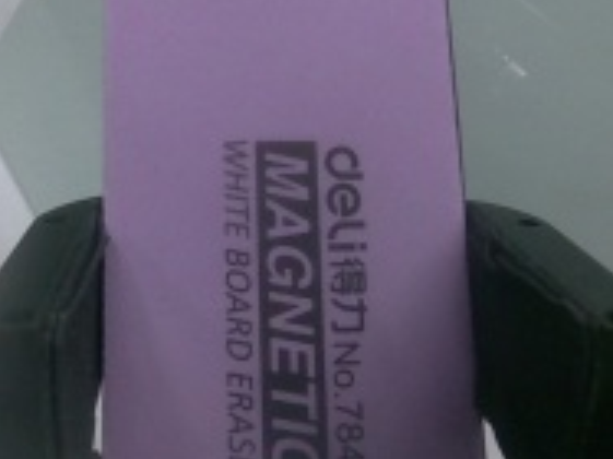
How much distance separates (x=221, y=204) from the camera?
8.1 cm

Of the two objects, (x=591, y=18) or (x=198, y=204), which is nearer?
(x=198, y=204)

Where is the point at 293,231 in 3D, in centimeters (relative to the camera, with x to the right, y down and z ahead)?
(-0.2, 0.0, 8.2)

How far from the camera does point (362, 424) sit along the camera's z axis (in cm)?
8.1

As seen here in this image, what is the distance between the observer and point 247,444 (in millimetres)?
78

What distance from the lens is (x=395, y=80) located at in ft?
0.285

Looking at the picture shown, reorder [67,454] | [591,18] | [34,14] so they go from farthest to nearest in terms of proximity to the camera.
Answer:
[34,14] → [591,18] → [67,454]

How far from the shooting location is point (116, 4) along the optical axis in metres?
0.083

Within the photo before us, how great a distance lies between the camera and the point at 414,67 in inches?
3.45

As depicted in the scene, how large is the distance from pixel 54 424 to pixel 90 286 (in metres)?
0.015

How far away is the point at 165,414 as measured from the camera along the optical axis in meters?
0.078

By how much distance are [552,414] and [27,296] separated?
0.054 meters

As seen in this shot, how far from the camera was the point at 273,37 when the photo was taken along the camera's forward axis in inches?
3.36

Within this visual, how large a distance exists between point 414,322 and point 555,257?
17 mm

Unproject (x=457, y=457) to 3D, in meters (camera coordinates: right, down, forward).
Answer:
(0.016, 0.025, 0.083)

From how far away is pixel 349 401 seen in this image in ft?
0.265

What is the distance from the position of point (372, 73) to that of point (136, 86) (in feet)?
0.093

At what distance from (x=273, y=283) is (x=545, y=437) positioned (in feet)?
0.106

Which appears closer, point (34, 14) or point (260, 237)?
point (260, 237)

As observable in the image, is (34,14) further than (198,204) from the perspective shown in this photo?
Yes

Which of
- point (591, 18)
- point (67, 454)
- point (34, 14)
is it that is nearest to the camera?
point (67, 454)

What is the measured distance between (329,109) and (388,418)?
3.6 cm

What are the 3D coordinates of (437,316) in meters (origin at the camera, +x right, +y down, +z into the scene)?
(0.015, 0.010, 0.084)
